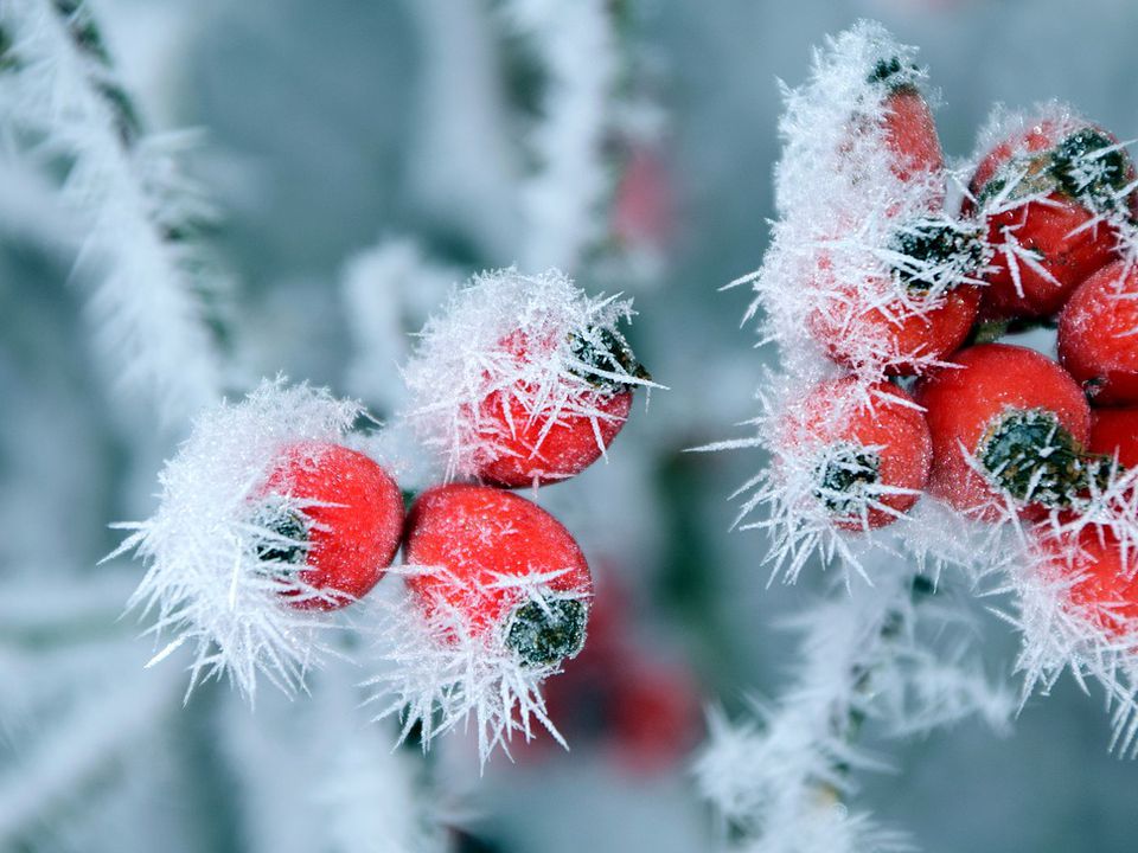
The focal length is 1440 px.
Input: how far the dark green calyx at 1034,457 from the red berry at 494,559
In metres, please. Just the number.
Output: 0.033
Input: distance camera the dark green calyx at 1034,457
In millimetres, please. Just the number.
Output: 86
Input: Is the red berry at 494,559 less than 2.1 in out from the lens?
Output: No
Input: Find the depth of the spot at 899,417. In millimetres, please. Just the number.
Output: 87
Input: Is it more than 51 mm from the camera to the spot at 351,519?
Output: Yes
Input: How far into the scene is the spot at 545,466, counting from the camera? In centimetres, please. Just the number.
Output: 9.4
